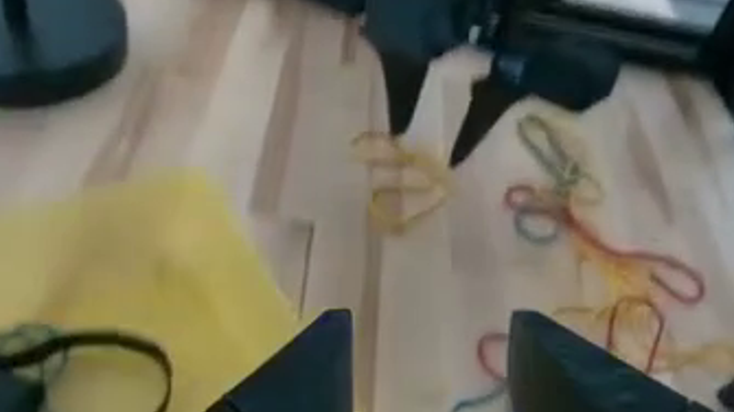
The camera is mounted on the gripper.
(1) Can you tell how far the spot at pixel (386,303) is from the camera? No need to be exact.
Solution: 42 cm
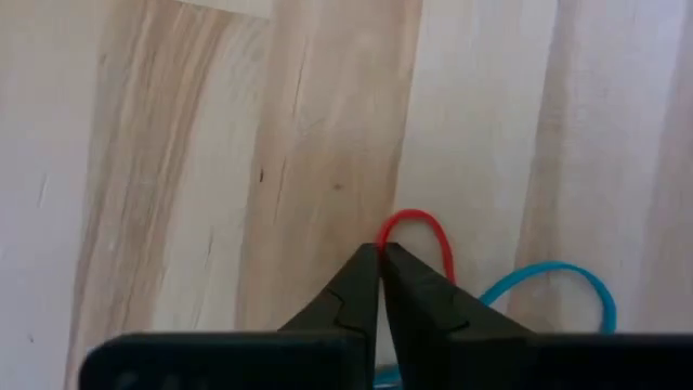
(2) Can you tell how far the spot at pixel (512,235) is from the camera? No need to be exact.
Solution: 11 cm
